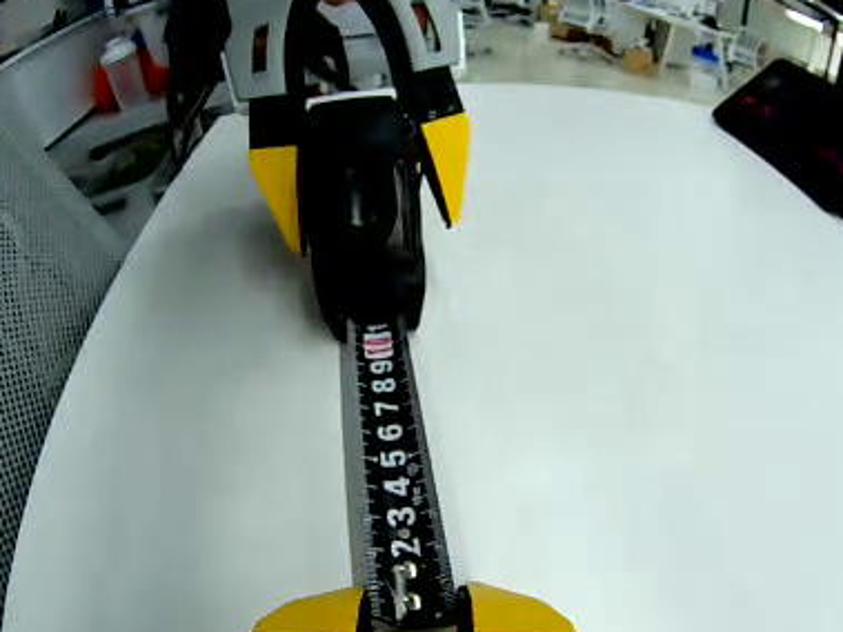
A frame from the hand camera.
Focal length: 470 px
The estimated width of the tape measure is 25 millimetres.
From the viewpoint of this photo, the tape measure is 120 millimetres away.
